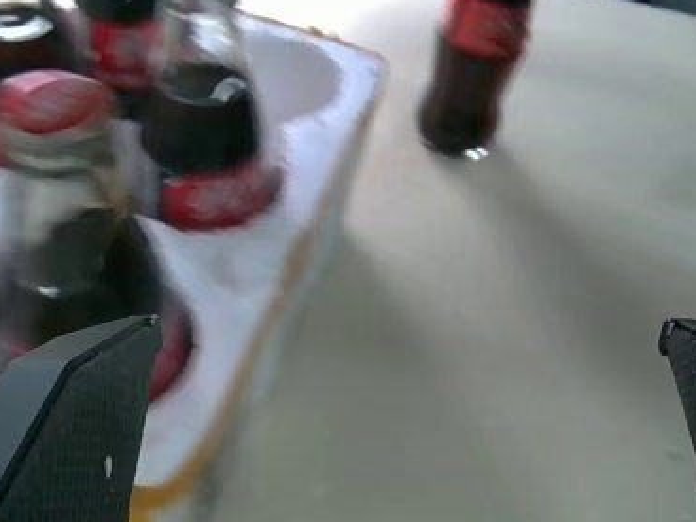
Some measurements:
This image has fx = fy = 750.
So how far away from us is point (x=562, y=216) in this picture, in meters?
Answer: Somewhere near 0.449 meters.
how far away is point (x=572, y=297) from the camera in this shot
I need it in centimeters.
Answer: Depth: 40.0 centimeters.
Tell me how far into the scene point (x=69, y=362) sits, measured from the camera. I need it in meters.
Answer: I'd say 0.077 meters.
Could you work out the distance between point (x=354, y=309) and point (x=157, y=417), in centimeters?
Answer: Close to 16.8 centimeters.
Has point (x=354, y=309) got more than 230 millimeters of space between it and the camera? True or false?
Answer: True.
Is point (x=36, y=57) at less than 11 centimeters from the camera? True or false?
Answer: False.
